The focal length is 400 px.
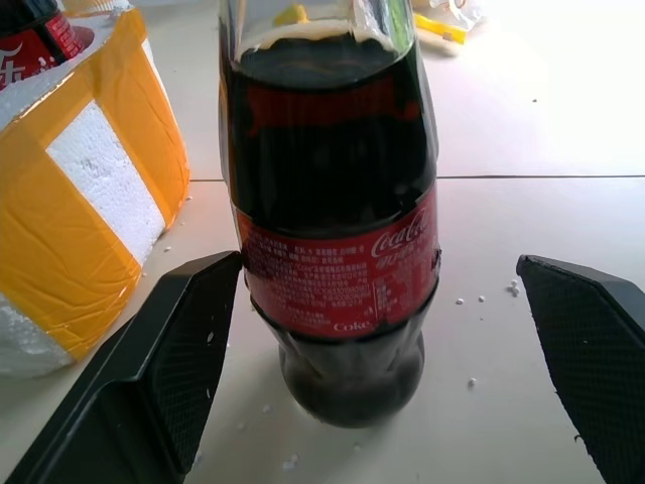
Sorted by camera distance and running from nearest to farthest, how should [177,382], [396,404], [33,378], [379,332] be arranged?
1. [177,382]
2. [379,332]
3. [396,404]
4. [33,378]

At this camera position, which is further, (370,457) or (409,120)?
(370,457)

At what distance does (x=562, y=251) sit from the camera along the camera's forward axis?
185mm

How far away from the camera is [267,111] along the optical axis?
0.071m

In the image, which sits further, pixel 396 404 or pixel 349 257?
pixel 396 404

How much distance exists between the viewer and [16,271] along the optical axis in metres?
0.143

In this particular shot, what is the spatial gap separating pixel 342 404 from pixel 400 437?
0.030 meters

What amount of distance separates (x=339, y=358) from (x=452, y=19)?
33.7 centimetres

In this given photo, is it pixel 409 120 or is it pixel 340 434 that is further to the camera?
pixel 340 434

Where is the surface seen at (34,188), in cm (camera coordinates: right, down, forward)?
(-10.6, -2.0, 14.6)

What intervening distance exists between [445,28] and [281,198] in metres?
0.309

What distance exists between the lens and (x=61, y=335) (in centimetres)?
16.8

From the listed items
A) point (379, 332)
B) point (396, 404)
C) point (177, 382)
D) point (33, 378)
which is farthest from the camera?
point (33, 378)

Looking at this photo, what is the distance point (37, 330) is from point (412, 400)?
15.0 centimetres

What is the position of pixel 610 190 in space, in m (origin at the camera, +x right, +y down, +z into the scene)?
(0.152, -0.028, 0.206)

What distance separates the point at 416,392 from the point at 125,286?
145 millimetres

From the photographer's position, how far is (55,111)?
154 mm

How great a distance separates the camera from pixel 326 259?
0.080m

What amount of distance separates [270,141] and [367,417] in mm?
100

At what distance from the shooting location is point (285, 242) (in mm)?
82

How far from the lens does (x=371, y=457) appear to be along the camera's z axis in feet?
0.449

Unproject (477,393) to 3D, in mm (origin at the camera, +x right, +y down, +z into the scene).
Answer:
(57, 55, 143)

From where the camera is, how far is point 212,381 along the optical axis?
0.078 metres
